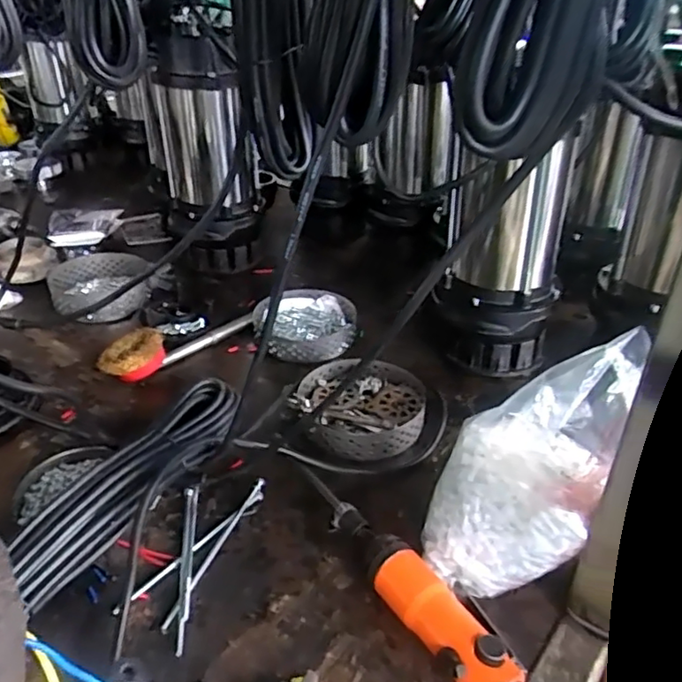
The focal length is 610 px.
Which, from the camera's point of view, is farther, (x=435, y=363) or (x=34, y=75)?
(x=34, y=75)

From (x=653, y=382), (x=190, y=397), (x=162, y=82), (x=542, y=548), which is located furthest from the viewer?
(x=162, y=82)

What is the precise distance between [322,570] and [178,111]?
644 mm

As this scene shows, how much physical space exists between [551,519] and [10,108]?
5.294 feet

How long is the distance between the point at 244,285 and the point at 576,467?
23.74 inches

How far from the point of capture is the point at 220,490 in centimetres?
58.2

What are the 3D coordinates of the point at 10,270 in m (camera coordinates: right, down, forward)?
(-0.479, -0.102, 0.889)

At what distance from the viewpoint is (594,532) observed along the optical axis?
422 millimetres

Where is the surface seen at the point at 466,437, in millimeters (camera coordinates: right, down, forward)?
(98, 76, 480)

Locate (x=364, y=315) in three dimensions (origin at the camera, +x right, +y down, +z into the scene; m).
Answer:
(0.032, -0.035, 0.844)

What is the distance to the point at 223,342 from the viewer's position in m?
0.783

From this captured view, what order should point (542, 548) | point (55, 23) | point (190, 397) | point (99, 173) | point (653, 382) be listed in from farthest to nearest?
1. point (99, 173)
2. point (55, 23)
3. point (190, 397)
4. point (542, 548)
5. point (653, 382)

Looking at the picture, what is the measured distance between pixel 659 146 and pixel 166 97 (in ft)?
2.025

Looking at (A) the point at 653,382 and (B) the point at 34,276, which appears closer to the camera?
(A) the point at 653,382

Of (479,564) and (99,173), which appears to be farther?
(99,173)

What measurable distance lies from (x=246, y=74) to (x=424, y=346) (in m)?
0.426

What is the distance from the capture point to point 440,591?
1.435ft

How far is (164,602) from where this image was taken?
1.534 feet

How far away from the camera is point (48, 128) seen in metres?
1.325

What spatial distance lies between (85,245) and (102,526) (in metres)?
0.625

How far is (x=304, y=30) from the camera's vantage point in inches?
15.62

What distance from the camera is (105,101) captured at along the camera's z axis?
4.627 feet

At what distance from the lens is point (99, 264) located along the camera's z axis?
2.969 ft
